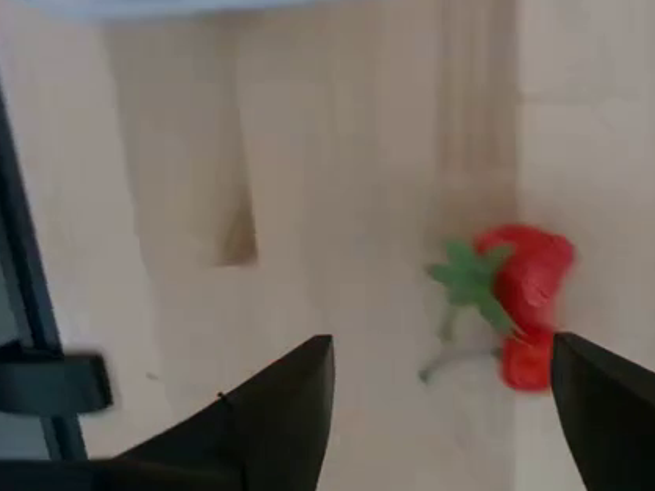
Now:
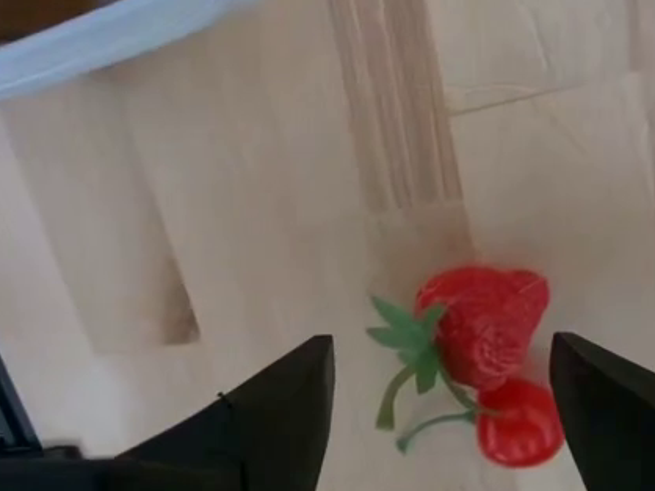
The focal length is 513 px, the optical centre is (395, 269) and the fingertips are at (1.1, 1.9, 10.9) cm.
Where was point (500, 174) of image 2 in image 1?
[552, 155]
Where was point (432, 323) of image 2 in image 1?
[490, 261]
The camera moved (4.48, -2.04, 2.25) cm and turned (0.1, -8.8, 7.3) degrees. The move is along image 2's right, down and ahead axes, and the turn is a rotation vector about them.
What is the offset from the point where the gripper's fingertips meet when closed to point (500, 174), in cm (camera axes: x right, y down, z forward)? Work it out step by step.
Match in image 1: (552, 155)
Lens distortion: small
Corrected for the turn = (552, 155) rotated by (-0.1, 8.8, -7.3) degrees = (626, 124)
Shift in x = 626 - 500 = 126 px
Pixels from centre = 626 - 395 = 231 px
Depth = (focal length * move right - pixels from centre * move ahead) / shift = (513 * 4.48 - 231 * 2.25) / 126 = (2298.24 - 519.75) / 126 = 1778.49 / 126 = 14.1 cm
Right of the camera = (x - centre x) * depth / focal length = (500 - 395) * 14.1 / 513 = 2.9 cm
Down from the camera = (y - centre y) * depth / focal length = (174 - 269) * 14.1 / 513 = -2.6 cm
Offset = (right, down, depth) - fingertips = (2.9, -2.6, 14.1) - (1.1, 1.9, 10.9) = (1.8, -4.5, 3.2) cm
Between the fingers? no
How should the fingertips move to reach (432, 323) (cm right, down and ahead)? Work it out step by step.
Match in image 1: (490, 261)
Lens distortion: small
Corrected for the turn = (490, 261) rotated by (-0.1, 8.8, -7.3) degrees = (572, 244)
Shift in x = 572 - 432 = 140 px
Pixels from centre = 572 - 395 = 177 px
Depth = (focal length * move right - pixels from centre * move ahead) / shift = (513 * 4.48 - 177 * 2.25) / 140 = (2298.24 - 398.25) / 140 = 1899.99 / 140 = 13.6 cm
Right of the camera = (x - centre x) * depth / focal length = (432 - 395) * 13.6 / 513 = 1.0 cm
Down from the camera = (y - centre y) * depth / focal length = (323 - 269) * 13.6 / 513 = 1.4 cm
Offset = (right, down, depth) - fingertips = (1.0, 1.4, 13.6) - (1.1, 1.9, 10.9) = (-0.1, -0.5, 2.7) cm
Between the fingers? no
